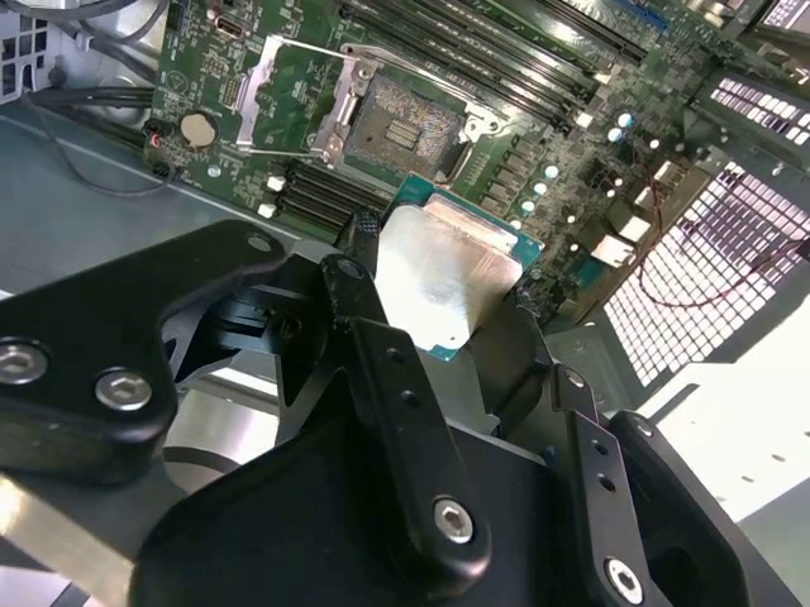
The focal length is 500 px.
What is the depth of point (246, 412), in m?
0.41
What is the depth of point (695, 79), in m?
0.28
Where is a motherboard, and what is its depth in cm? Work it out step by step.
Position in the image: (538, 108)
Edge pixels: (151, 159), (686, 159)
Size in pixels = 686 - 151 = 535 px
Actual size ≈ 33.1 cm
Depth = focal length * actual size / size in pixels = 500 * 33.1 / 535 = 30.9 cm
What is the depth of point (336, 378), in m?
0.09
